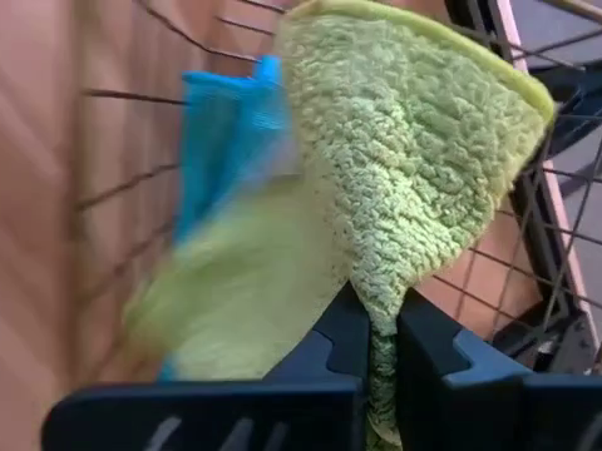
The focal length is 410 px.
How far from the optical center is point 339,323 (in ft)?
0.250

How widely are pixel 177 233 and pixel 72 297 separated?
0.244 ft

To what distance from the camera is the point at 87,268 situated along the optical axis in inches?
9.32

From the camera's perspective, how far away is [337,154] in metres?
0.093

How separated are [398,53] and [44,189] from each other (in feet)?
0.661

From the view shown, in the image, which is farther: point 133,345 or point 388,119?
point 133,345

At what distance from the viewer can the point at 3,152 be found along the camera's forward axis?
0.212 metres

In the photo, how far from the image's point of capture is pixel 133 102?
0.219 metres

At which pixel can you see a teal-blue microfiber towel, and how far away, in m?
(222, 125), 0.207 m

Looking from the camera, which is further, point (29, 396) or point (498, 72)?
point (29, 396)

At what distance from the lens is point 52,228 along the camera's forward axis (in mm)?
227

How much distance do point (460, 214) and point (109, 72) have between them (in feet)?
0.638

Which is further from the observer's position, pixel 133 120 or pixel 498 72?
pixel 133 120

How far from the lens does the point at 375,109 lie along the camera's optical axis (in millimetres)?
92

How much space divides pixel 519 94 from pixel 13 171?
0.230m

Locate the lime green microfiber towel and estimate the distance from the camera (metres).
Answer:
[414, 163], 0.090 metres

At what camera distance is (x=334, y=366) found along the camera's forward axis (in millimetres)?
61

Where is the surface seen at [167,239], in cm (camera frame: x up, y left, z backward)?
(-0.8, 7.6, -24.3)

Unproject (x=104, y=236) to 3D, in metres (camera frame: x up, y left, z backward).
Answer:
(-0.006, 0.107, -0.234)
